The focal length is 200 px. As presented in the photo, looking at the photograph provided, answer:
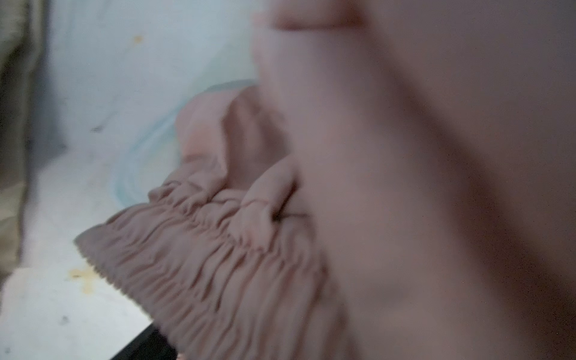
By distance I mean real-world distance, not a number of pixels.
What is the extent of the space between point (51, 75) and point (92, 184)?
2.67 inches

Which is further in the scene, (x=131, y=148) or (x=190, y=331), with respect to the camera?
(x=131, y=148)

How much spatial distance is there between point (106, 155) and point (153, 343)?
113 millimetres

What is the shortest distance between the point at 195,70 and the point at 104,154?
7.6 cm

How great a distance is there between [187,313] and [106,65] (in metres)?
0.150

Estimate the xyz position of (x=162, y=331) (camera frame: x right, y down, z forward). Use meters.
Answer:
(-0.044, 0.047, 0.075)

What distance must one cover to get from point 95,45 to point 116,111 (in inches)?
1.62

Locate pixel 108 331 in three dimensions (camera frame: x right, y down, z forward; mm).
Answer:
(-109, 80, 127)

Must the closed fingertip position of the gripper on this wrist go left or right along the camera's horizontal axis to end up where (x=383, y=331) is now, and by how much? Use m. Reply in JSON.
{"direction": "right", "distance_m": 0.043}

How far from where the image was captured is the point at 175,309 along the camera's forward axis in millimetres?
77

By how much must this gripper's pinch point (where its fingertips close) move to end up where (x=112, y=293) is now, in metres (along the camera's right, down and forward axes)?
(-0.106, 0.007, 0.033)

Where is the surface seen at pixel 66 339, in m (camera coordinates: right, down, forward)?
(-0.134, 0.083, 0.125)

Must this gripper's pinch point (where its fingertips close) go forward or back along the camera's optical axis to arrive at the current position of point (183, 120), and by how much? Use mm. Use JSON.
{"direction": "forward", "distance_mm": 33}

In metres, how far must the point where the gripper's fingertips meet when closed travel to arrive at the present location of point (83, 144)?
0.151

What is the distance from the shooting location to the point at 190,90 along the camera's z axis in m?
0.131

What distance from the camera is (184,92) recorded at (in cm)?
13.1

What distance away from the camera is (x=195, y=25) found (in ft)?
0.433

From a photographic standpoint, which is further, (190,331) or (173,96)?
(173,96)

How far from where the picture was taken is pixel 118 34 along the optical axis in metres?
0.129

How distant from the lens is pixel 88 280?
126 millimetres

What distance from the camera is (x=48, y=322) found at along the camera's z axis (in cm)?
12.4

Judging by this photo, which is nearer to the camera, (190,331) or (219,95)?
(190,331)

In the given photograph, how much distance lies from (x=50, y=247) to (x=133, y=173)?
0.065 metres

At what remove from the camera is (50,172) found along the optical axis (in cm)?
12.5

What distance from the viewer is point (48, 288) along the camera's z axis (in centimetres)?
12.4
